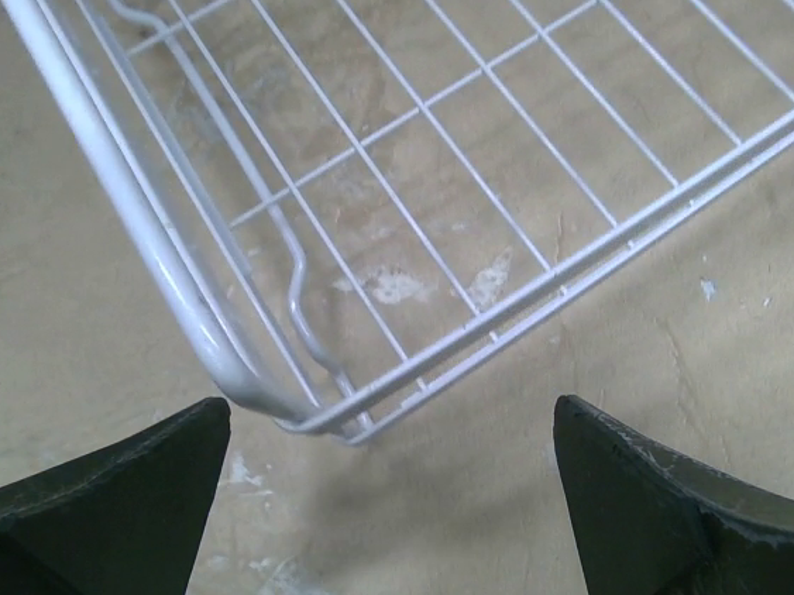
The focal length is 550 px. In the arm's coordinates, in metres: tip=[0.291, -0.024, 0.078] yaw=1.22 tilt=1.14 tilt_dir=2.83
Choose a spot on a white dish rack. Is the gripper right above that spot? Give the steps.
White dish rack: pixel (248, 178)
Where the gripper would land: (389, 410)
Offset right in the image: about -0.070 m
Offset up in the image: about 0.109 m
Image right, in the arm's axes = (cos(yaw), sin(yaw)) = (cos(1.22), sin(1.22)) = (0.344, 0.939)
Image up, in the arm's axes = (-sin(yaw), cos(yaw)) = (-0.939, 0.344)
Move = offset right * image right + offset up * image up = -0.070 * (0.344, 0.939) + 0.109 * (-0.939, 0.344) = (-0.126, -0.028) m
Target = tip + move = (0.291, -0.024) + (-0.126, -0.028) = (0.165, -0.052) m
Distance to move = sqrt((-0.126)^2 + (-0.028)^2) = 0.129 m
Lined up (within 0.02 m)? 0.129 >= 0.02, so no
